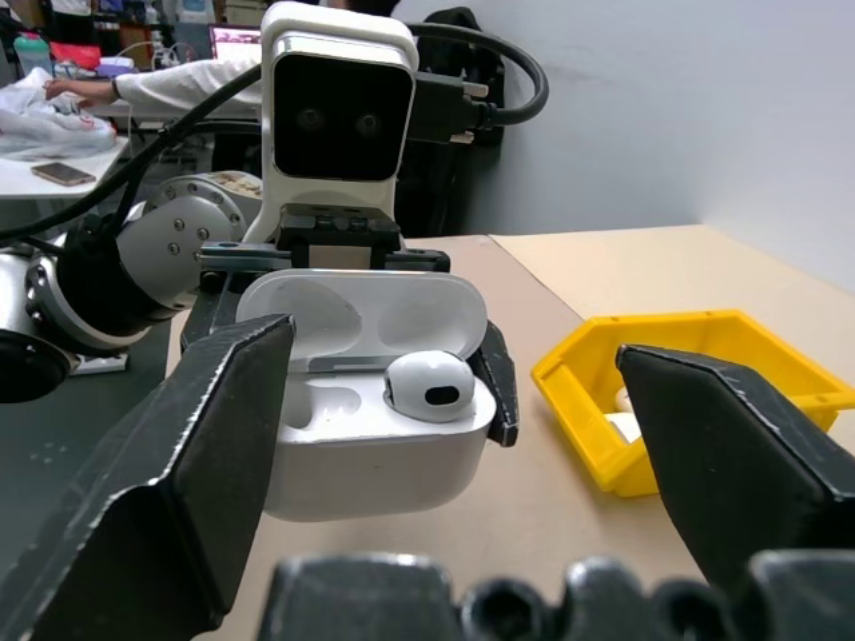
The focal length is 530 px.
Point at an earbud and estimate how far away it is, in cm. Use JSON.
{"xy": [429, 383], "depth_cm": 10.6}
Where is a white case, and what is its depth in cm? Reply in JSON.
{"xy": [352, 457], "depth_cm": 10.6}
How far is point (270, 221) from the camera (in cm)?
17.2
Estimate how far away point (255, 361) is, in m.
0.078
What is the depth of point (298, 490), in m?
0.108
